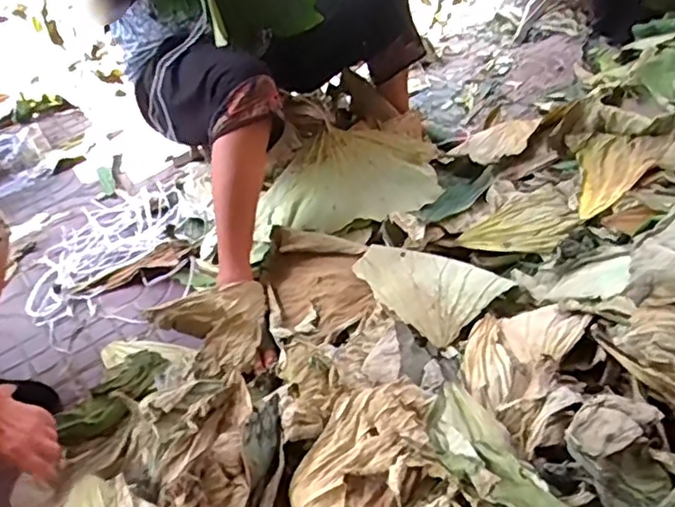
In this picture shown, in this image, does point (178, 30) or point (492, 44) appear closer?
point (178, 30)

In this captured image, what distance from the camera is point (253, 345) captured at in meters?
0.995

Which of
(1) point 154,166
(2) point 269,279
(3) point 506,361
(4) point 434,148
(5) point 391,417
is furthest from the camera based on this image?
(1) point 154,166

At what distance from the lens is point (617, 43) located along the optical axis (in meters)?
1.573

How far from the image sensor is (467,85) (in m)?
1.694

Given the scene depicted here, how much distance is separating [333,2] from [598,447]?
98.3cm

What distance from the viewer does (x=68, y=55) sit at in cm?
201.1

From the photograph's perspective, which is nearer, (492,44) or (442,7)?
(492,44)

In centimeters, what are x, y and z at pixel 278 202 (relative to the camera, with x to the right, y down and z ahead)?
(-11.5, -10.0, 121.1)

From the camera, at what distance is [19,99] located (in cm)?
189.5

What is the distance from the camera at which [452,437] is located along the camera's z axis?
2.096 feet

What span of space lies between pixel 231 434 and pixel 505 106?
1.140 m

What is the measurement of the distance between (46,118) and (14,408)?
130.9 cm

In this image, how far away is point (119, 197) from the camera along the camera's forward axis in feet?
4.843

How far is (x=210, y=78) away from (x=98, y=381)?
540 mm

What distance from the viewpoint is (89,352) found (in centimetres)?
111.1

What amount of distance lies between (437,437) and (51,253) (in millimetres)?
1012

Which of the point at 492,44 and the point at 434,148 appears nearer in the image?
the point at 434,148

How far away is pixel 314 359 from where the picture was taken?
2.593ft

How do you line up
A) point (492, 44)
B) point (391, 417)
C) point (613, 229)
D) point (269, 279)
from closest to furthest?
point (391, 417), point (613, 229), point (269, 279), point (492, 44)

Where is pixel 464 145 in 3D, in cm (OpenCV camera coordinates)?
(29.2, -24.7, 141.9)

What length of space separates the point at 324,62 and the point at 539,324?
76.7 cm

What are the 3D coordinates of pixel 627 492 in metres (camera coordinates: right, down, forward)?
(0.269, 0.221, 0.573)
